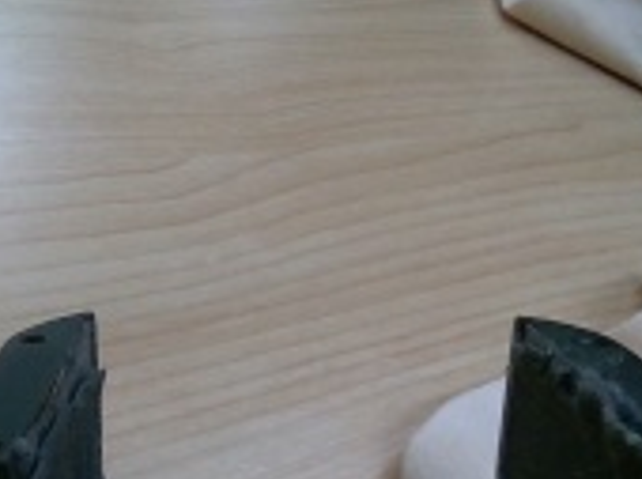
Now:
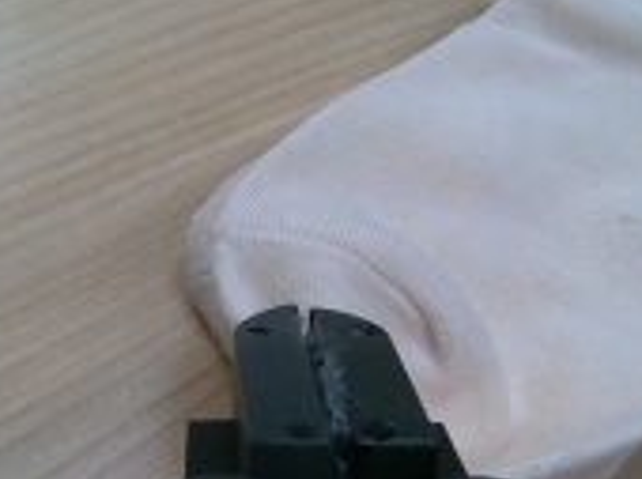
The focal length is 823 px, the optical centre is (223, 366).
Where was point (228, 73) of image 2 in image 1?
[426, 306]
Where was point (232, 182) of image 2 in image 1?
[445, 416]
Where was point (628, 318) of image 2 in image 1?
out of view
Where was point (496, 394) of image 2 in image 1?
out of view
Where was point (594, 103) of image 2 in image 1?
out of view
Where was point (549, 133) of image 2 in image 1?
out of view
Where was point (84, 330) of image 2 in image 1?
out of view
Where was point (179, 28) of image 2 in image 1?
[384, 257]
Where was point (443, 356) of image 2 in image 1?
out of view
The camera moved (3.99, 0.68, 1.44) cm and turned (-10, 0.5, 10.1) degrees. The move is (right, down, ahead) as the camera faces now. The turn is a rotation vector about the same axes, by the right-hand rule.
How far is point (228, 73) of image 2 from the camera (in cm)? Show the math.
Same point in image 1: (426, 306)
Lens distortion: small
With the camera's turn undone = (426, 306) rotated by (10, -0.5, -10.1) degrees = (398, 124)
Disparity in x = 398 − 228 = 170 px
Pixels from centre = 398 − 223 = 175 px
Depth = (focal length × move right − pixels from centre × move ahead) ÷ disparity = (823 × 3.99 − 175 × 1.44) ÷ 170 = (3283.77 − 252) ÷ 170 = 3031.77 ÷ 170 = 17.8 cm
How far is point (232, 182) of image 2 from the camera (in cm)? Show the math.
Same point in image 1: (445, 416)
Lens distortion: small
With the camera's turn undone = (445, 416) rotated by (10, -0.5, -10.1) degrees = (432, 233)
Disparity in x = 432 − 232 = 200 px
Pixels from centre = 432 − 223 = 209 px
Depth = (focal length × move right − pixels from centre × move ahead) ÷ disparity = (823 × 3.99 − 209 × 1.44) ÷ 200 = (3283.77 − 300.96) ÷ 200 = 2982.81 ÷ 200 = 14.9 cm
